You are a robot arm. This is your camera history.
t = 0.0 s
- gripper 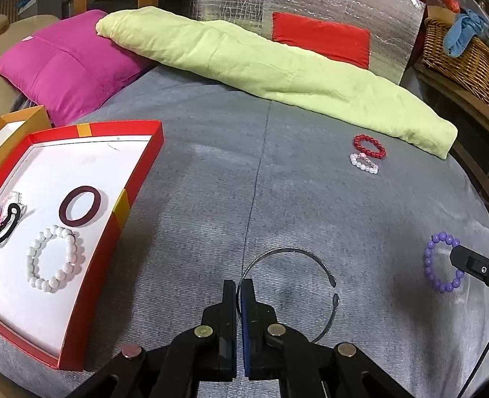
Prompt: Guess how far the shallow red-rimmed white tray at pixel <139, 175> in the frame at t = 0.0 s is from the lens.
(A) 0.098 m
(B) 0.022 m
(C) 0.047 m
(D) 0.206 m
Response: D

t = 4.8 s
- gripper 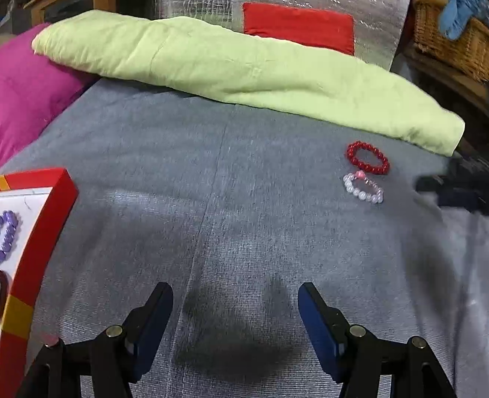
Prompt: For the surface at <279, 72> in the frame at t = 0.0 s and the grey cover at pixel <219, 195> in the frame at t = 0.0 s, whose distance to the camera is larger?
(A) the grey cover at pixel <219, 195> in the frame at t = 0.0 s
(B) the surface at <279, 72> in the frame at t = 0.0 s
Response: B

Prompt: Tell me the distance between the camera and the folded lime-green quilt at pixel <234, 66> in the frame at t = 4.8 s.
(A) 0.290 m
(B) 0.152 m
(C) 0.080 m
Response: A

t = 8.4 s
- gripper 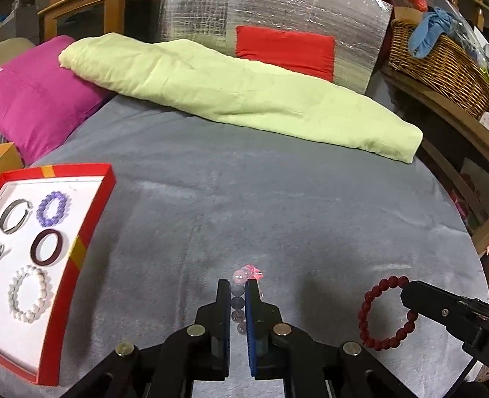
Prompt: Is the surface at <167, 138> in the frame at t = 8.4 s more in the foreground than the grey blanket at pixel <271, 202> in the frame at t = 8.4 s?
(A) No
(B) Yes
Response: A

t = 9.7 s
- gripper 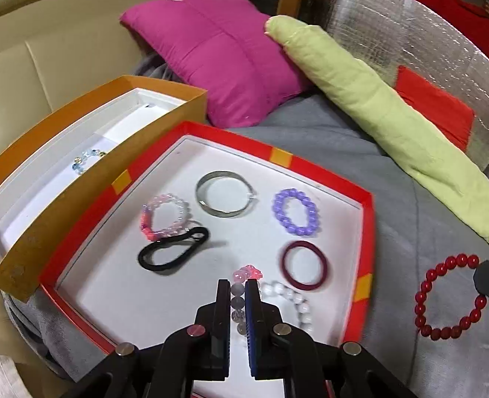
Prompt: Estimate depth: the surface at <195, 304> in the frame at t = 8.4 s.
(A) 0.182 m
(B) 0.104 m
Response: A

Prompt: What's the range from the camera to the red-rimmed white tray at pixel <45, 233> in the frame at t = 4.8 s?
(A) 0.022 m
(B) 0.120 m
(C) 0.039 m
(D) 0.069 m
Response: B

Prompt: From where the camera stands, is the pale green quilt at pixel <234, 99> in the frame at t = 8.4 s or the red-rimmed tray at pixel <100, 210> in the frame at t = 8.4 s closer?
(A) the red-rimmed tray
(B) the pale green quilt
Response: A

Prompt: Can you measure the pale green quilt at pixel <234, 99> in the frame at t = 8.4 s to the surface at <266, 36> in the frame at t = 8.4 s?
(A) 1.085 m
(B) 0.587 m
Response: B

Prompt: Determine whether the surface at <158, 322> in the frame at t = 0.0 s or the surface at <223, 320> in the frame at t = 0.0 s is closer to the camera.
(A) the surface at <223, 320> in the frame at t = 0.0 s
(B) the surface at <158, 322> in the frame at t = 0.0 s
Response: A

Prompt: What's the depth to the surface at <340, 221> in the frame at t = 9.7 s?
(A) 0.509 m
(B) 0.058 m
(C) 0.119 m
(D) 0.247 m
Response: D

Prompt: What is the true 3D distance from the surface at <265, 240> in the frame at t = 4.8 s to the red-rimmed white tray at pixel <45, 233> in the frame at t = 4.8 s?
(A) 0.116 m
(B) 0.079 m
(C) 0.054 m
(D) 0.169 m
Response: D

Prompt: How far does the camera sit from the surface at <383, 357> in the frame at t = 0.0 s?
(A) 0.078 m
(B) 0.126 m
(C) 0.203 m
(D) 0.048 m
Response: B

